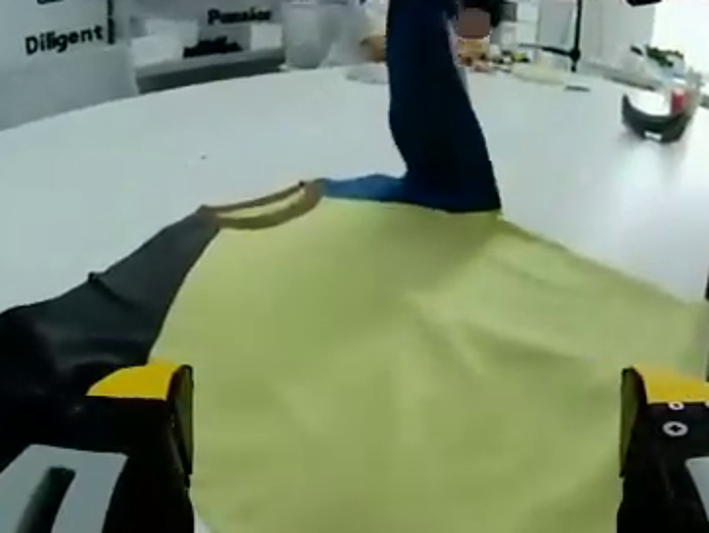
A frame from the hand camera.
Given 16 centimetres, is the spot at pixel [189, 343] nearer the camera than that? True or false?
False.
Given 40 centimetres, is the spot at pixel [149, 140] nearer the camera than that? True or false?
False.
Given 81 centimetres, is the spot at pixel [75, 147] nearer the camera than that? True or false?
True.
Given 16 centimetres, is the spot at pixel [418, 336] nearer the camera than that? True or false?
False.
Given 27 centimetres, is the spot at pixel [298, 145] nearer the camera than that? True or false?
False.
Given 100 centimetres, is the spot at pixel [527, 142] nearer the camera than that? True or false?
True.
